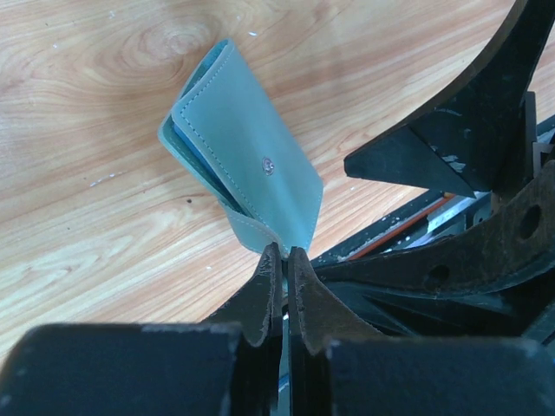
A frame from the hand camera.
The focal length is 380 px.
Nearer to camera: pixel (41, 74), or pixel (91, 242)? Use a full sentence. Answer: Comparing pixel (41, 74) with pixel (91, 242), the nearer to the camera is pixel (41, 74).
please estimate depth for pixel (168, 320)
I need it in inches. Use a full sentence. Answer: Seen from the camera, pixel (168, 320) lies at a depth of 9.5 in.
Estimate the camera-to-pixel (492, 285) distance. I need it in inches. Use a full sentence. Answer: Pixel (492, 285) lies at roughly 3.3 in from the camera.
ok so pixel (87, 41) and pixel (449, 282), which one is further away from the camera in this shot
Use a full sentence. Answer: Depth comparison of pixel (87, 41) and pixel (449, 282): the farther is pixel (87, 41).
